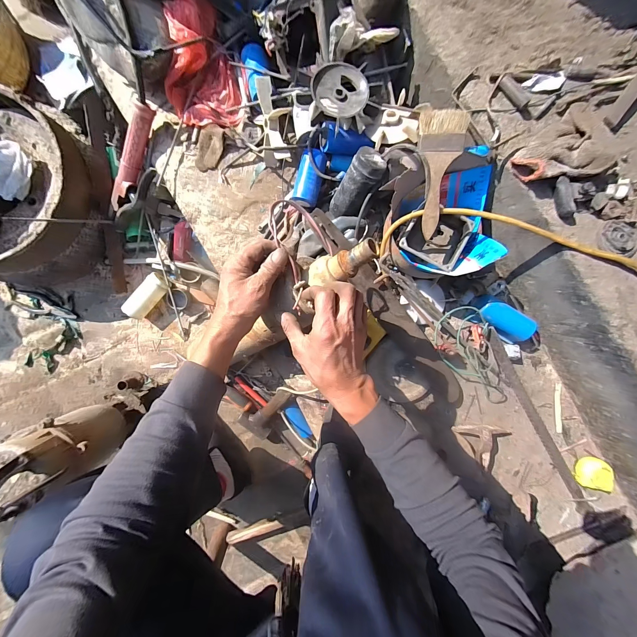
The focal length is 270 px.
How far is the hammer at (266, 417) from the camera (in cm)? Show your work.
Opposite edges: (285, 390), (254, 435)
Actual span across the line of sight ~ 13.7 cm
Span in the image = sqrt((285 - 254)**2 + (435 - 390)**2) = 55 px
Distance from the camera = focal length * actual span / span in the image = 270 * 13.7 / 55 = 67.3 cm
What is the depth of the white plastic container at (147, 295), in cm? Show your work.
Opposite edges: (163, 276), (127, 316)
Actual span across the line of sight ~ 13.8 cm
Span in the image = sqrt((163 - 127)**2 + (316 - 276)**2) = 54 px
Distance from the camera = focal length * actual span / span in the image = 270 * 13.8 / 54 = 69.0 cm
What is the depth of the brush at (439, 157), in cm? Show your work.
Opposite edges: (432, 108), (428, 240)
Actual span across the line of sight ~ 21.3 cm
Span in the image = sqrt((432 - 428)**2 + (240 - 108)**2) = 132 px
Distance from the camera = focal length * actual span / span in the image = 270 * 21.3 / 132 = 43.6 cm
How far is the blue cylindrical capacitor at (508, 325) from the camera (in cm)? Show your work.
Opposite edges: (484, 305), (532, 339)
Actual span across the line of sight ~ 12.0 cm
Span in the image = sqrt((532 - 484)**2 + (339 - 305)**2) = 59 px
Distance from the camera = focal length * actual span / span in the image = 270 * 12.0 / 59 = 54.9 cm
